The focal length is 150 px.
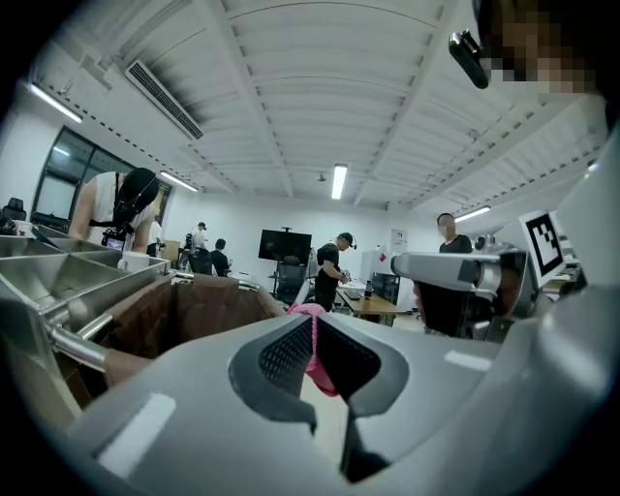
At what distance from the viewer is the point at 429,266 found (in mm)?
121

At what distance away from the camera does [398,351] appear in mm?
53

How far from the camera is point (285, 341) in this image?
7.3 centimetres

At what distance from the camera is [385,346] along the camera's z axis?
0.187 feet

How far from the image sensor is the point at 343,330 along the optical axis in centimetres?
7.7

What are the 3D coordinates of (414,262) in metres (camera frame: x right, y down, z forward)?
(0.110, 0.020, 0.134)

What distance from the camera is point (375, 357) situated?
5.4 centimetres

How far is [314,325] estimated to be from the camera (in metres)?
0.098

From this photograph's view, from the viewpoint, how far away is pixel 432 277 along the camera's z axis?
11.8cm

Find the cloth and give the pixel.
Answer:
(322, 378)
